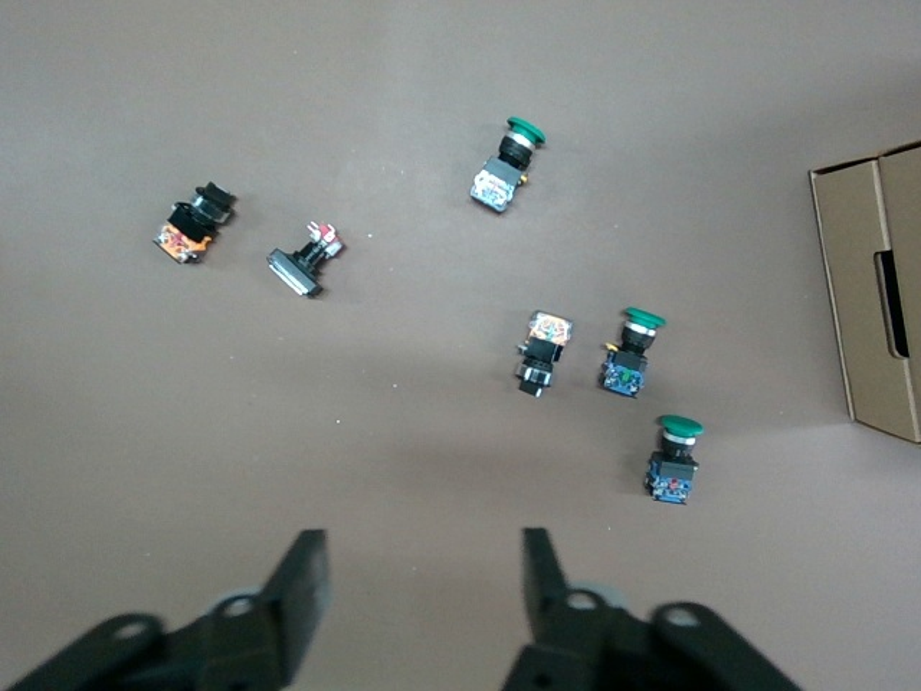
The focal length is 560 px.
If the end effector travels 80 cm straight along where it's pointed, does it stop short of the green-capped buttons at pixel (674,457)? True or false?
False
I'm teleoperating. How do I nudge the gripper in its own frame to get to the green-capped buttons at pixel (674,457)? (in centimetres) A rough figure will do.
21 cm to the right / 8 cm down / 35 cm forward
